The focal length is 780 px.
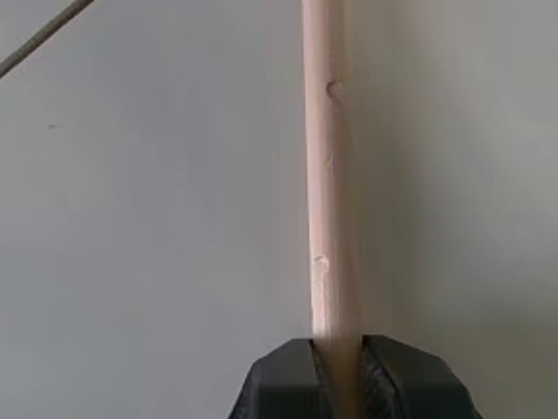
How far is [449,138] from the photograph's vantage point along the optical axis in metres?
0.108

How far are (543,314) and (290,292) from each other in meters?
0.034

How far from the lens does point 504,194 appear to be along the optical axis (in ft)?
0.349

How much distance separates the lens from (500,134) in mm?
108

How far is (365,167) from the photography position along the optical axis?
107 millimetres

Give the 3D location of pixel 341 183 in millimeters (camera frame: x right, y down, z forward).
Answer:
(8, -3, 106)

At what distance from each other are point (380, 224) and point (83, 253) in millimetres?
41

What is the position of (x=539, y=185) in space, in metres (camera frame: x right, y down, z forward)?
(0.035, -0.003, 0.107)

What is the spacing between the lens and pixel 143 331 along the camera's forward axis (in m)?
0.104

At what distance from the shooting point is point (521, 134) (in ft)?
0.355

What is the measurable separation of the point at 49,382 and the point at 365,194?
0.164ft

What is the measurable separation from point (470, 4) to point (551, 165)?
25 millimetres

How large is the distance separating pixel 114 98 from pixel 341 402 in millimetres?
52

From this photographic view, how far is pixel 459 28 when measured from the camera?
11.1 centimetres

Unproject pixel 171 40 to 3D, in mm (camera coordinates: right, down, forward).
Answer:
(-15, -23, 112)

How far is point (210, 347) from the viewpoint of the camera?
0.103 metres

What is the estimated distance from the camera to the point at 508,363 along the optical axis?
0.102 meters

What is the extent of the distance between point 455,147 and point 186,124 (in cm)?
3.7
